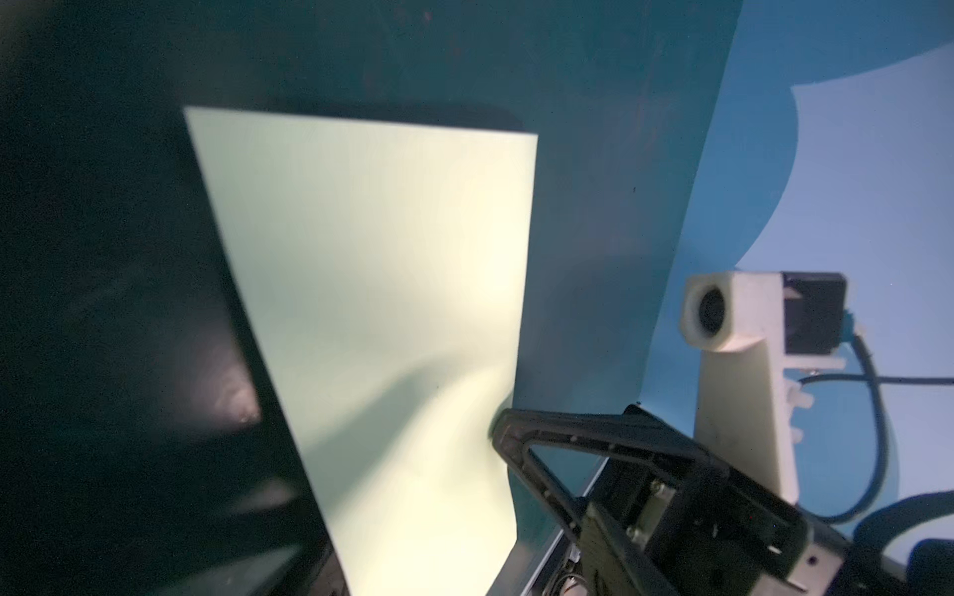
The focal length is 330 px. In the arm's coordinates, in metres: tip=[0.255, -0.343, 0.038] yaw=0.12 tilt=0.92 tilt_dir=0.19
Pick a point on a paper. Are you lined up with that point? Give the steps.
Paper: at (372, 220)
Where the gripper would land, going straight down: (402, 459)
Error right in the image: about -0.004 m
Error up in the image: about 0.072 m
Image right, in the arm's axes = (cos(yaw), sin(yaw)) = (cos(0.12), sin(0.12)) = (0.993, 0.120)
Image up, in the arm's axes = (-sin(yaw), cos(yaw)) = (-0.120, 0.993)
Move = error right * image right + error up * image up = -0.004 * (0.993, 0.120) + 0.072 * (-0.120, 0.993) = (-0.013, 0.071) m
Target = tip + move = (0.255, -0.343) + (-0.013, 0.071) = (0.242, -0.272) m
Distance to move = sqrt((-0.013)^2 + 0.071^2) = 0.072 m
Lined up (within 0.02 m)? 0.072 >= 0.02, so no
